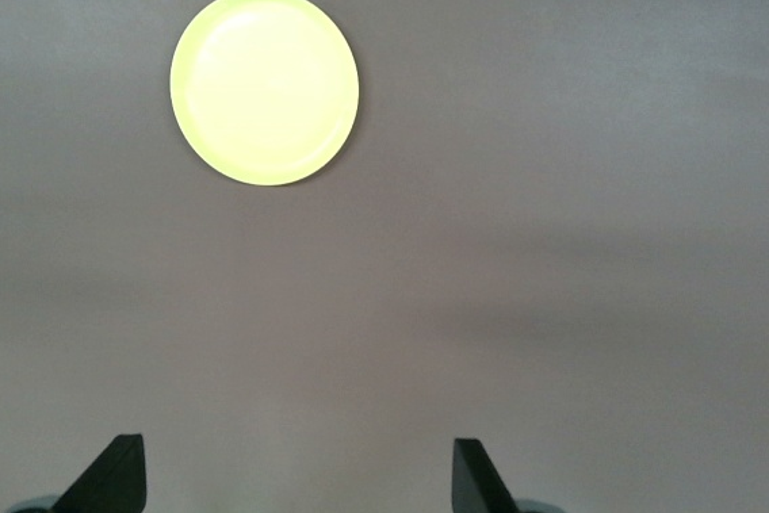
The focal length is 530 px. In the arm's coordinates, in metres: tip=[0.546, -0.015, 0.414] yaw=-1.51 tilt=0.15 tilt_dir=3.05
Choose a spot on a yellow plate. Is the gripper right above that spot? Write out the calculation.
Yellow plate: pixel (266, 85)
Going straight down, the gripper lands at: (334, 213)
Gap right in the picture: about -0.067 m
Gap up in the picture: about 0.131 m
Picture right, in the arm's axes = (cos(yaw), sin(yaw)) = (cos(-1.51), sin(-1.51)) = (0.061, -0.998)
Picture up, in the arm's axes = (-sin(yaw), cos(yaw)) = (0.998, 0.061)
Move = gap right * picture right + gap up * picture up = -0.067 * (0.061, -0.998) + 0.131 * (0.998, 0.061) = (0.127, 0.075) m
Goal = tip + move = (0.546, -0.015) + (0.127, 0.075) = (0.673, 0.060) m
Distance to move = sqrt(0.127^2 + 0.075^2) = 0.147 m
Lined up (within 0.02 m)? 0.147 >= 0.02, so no
